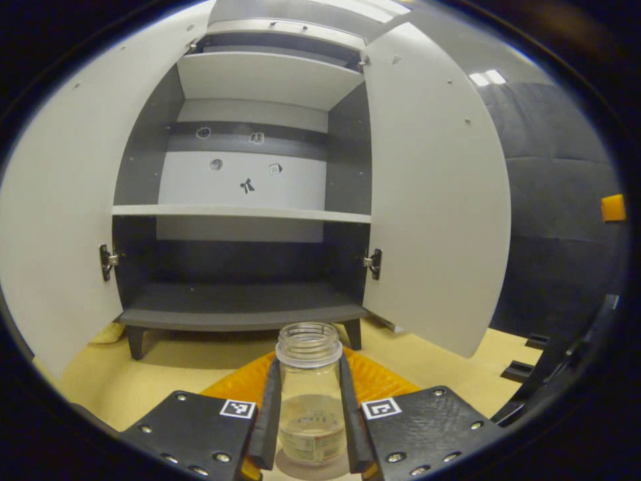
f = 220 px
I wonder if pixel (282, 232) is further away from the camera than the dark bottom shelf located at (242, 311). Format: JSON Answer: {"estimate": true}
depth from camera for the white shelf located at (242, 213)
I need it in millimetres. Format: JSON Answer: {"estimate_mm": 292}
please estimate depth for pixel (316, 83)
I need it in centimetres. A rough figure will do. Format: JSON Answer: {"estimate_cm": 46}
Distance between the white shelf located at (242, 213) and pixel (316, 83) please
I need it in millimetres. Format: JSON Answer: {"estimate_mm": 510}
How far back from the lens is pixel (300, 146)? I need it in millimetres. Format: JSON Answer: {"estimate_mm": 619}
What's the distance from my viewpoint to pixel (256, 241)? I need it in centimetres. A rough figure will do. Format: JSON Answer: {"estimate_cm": 56}
